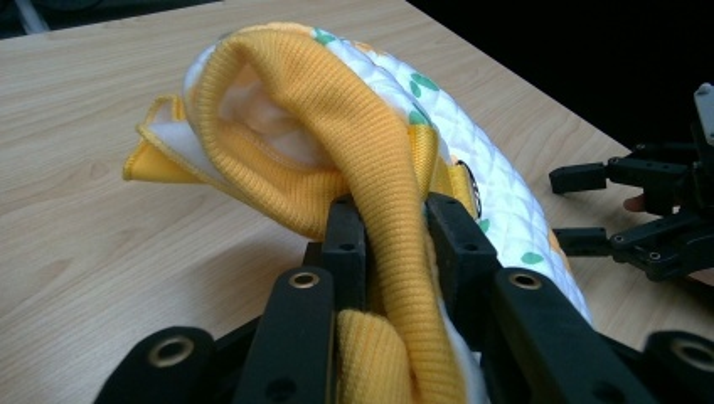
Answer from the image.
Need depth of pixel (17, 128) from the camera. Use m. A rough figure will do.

Estimated at 0.25 m.

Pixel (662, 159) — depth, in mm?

Roughly 271 mm.

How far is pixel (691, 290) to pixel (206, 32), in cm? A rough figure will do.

Straight line: 48 cm.

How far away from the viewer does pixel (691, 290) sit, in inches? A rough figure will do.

Roughly 11 in from the viewpoint.

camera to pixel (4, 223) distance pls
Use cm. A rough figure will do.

21 cm or so.

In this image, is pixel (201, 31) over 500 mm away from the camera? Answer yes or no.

no

